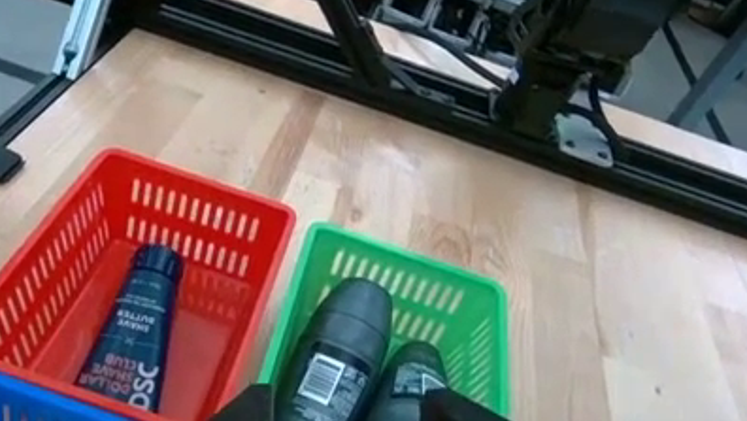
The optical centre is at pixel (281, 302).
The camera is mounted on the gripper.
Give me the position of the dark blue tube, taking the gripper's closed fingertip point as the reference, in cm along the camera axes (x forward, y right, z down).
18.5, -8.9, 1.2
